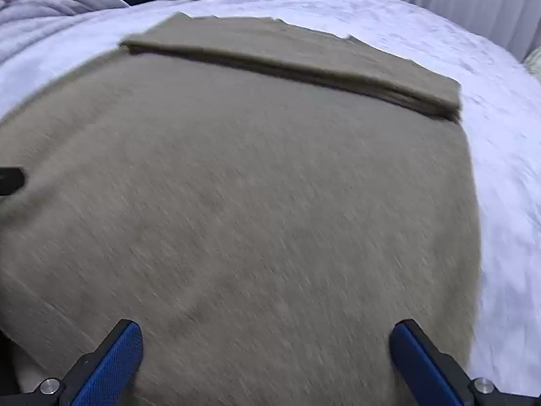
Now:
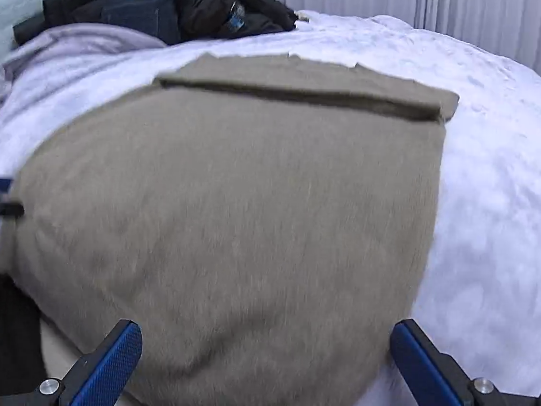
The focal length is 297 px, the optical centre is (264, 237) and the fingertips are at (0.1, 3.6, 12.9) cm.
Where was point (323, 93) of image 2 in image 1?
[330, 74]
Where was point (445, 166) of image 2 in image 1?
[477, 181]
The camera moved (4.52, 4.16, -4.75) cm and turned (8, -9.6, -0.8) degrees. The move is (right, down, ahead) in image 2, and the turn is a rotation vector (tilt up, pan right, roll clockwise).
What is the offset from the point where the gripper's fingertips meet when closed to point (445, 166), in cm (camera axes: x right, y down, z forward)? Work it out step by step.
Same point in image 1: (477, 181)
Lens distortion: too large to triangulate
Estimated depth ≈ 20.8 cm
Right of the camera ≈ 14.9 cm
Down from the camera ≈ -5.9 cm
Offset = (right, down, depth) - fingertips = (14.9, -5.9, 20.8) - (0.1, 3.6, 12.9) = (14.8, -9.5, 7.9) cm
Would closing now pinch that exact spot? no
